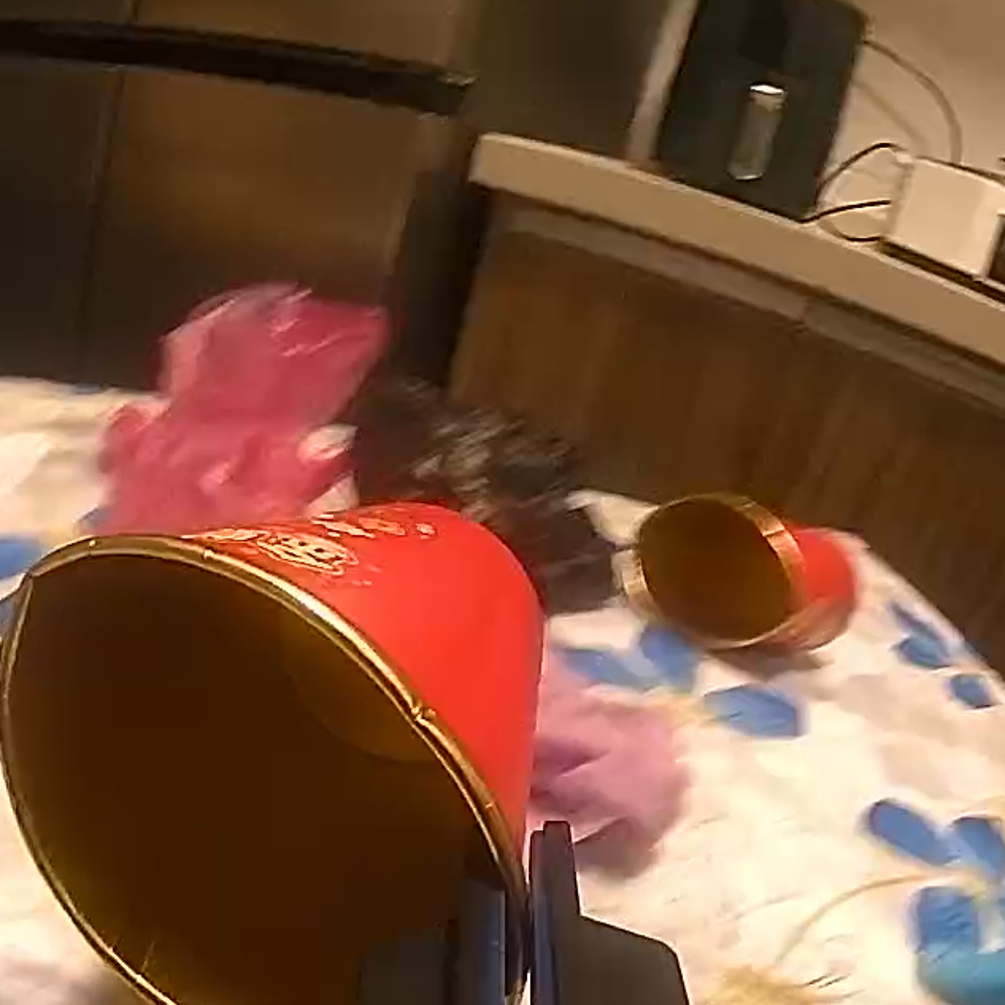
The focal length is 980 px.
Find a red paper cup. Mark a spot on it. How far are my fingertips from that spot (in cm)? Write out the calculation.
Where the fingertips would meet: at (516, 877), depth: about 13.1 cm
Red paper cup: at (713, 567), depth: about 39.0 cm
Ahead = object depth - fingertip depth = 39.0 - 13.1 = 25.9 cm
Right of the fingertips: about 7.9 cm
Down from the fingertips: about -5.7 cm
Distance = sqrt(ahead^2 + right^2 + down^2) = sqrt(25.9^2 + 7.9^2 + (-5.7)^2) = 27.7 cm
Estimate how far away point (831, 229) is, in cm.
120.2
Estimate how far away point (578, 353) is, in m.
0.938
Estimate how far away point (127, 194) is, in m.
0.877
